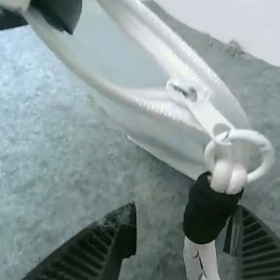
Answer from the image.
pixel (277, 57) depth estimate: 52.1 centimeters
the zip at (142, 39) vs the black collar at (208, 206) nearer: the black collar
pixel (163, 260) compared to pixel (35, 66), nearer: pixel (163, 260)
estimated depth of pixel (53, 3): 14.3 centimeters
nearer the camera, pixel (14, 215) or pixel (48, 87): pixel (14, 215)
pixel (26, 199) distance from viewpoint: 31.3 centimeters
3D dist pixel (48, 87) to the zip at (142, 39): 33.6 centimeters
